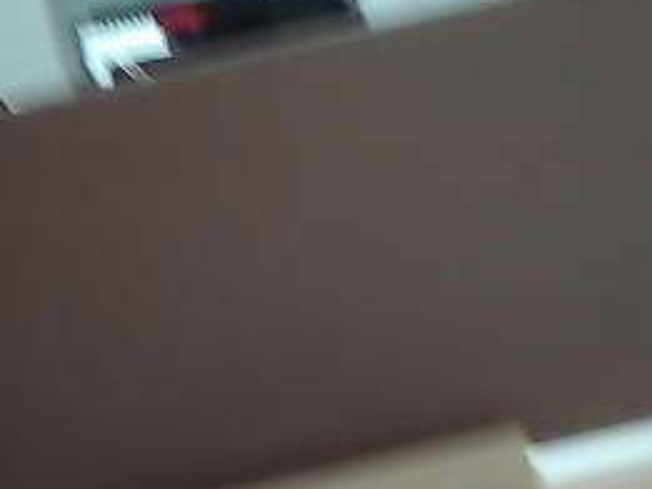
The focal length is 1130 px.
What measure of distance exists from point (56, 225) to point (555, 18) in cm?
36.6

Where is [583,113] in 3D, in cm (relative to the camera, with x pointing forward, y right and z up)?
(78.6, 17.6, 9.0)

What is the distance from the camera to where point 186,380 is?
0.794m

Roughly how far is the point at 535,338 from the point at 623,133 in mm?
155

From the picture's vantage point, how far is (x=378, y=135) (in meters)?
0.773

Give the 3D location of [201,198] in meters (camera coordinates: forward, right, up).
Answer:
(0.768, -0.085, 0.032)

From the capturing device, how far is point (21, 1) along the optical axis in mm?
1763

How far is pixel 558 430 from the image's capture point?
833 mm

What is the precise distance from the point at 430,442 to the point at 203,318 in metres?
0.188

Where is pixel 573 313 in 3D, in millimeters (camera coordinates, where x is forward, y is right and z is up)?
(815, 174, -48)

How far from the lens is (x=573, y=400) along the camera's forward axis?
0.829 metres

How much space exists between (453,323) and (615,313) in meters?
0.116

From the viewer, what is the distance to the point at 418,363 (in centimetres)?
81.0

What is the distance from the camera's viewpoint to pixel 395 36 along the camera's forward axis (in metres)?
0.759

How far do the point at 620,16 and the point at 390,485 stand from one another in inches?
13.92

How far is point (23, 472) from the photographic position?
794 millimetres

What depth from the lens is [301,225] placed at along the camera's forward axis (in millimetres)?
780
